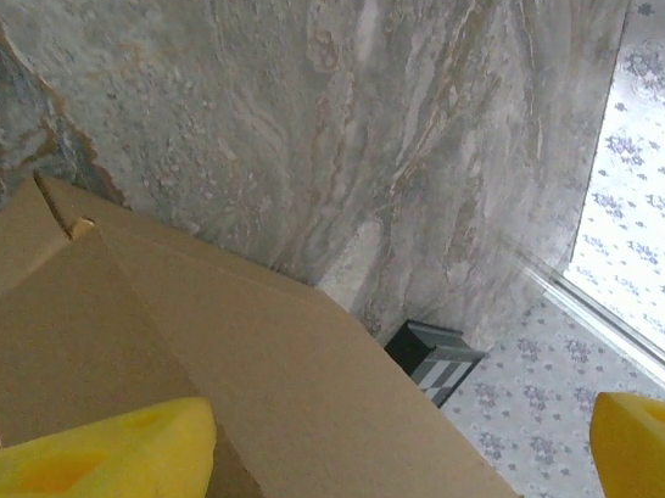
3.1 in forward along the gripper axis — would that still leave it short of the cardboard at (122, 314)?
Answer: no
